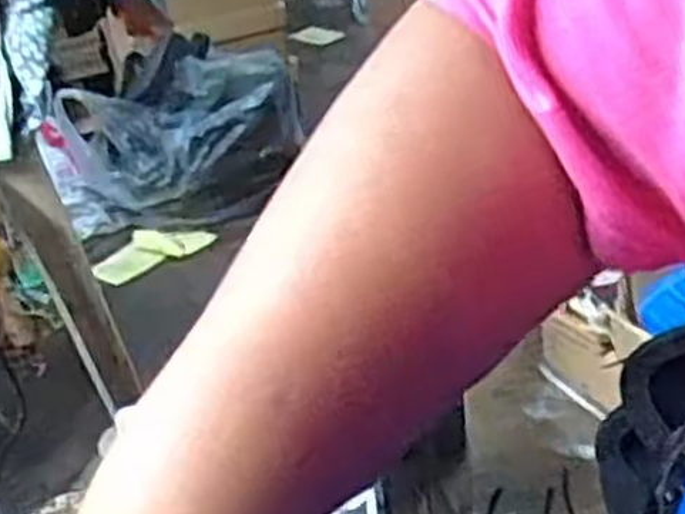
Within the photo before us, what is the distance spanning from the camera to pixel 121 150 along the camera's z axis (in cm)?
158.9

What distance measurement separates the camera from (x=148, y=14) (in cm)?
101.1

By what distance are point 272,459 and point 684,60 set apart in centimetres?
13.0

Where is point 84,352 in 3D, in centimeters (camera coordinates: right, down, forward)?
(-26.7, 9.9, 105.3)

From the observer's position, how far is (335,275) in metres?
0.25

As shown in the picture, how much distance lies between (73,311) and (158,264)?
54.0 cm

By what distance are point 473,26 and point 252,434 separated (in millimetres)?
131

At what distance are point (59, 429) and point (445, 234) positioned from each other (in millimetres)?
977

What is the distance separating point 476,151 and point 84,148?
151.0 cm

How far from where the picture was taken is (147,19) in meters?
1.01

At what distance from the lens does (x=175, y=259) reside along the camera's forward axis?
5.193 ft

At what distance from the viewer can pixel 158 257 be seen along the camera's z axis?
1.59 meters

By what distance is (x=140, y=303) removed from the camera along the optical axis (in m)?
1.54

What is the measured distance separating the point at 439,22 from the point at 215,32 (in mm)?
1642

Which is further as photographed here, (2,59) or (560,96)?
(2,59)

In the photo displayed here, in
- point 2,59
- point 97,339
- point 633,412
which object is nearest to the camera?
point 633,412

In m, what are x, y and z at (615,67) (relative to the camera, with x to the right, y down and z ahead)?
(0.066, -0.046, 0.249)

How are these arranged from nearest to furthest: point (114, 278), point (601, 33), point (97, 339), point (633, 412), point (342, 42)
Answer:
point (601, 33) < point (633, 412) < point (97, 339) < point (114, 278) < point (342, 42)

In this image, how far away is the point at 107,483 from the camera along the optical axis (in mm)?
247

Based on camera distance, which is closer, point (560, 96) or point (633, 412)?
point (560, 96)

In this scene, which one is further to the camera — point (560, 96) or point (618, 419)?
point (618, 419)

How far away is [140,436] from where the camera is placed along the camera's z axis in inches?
9.80

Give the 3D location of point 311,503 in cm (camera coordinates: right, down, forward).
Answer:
(-0.8, 5.9, 24.4)
